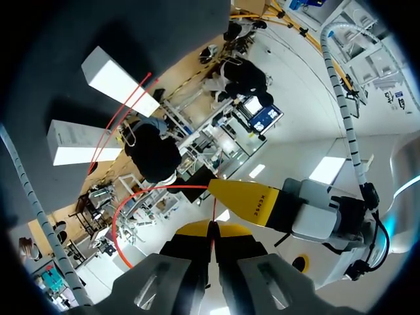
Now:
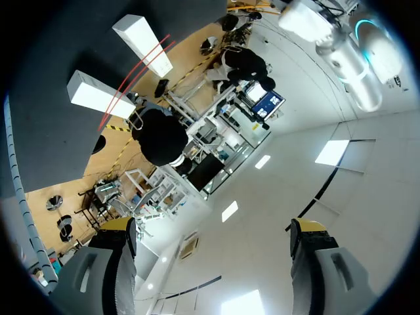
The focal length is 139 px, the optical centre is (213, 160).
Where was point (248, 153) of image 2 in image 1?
[243, 161]
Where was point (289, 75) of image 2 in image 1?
[289, 87]
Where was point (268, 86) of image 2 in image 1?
[266, 102]
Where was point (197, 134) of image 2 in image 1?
[192, 144]
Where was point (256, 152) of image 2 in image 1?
[251, 160]
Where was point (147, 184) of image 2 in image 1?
[140, 188]
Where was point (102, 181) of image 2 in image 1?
[95, 186]
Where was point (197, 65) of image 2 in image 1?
[195, 73]
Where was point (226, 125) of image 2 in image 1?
[222, 130]
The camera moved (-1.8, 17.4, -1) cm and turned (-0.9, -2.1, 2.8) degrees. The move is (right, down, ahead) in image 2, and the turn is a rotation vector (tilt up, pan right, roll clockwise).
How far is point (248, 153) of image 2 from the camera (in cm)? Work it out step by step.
In image 1: (243, 161)
Lens distortion: small
Without the rotation = (243, 161) rotated by (0.9, 2.1, -2.8) degrees = (248, 157)
Disparity in y = 157 − 153 = 4 px, too small to triangulate
Depth ≈ 630.3 cm
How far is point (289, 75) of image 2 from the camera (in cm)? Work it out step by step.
In image 1: (289, 87)
Lens distortion: too large to triangulate
Depth ≈ 223.9 cm
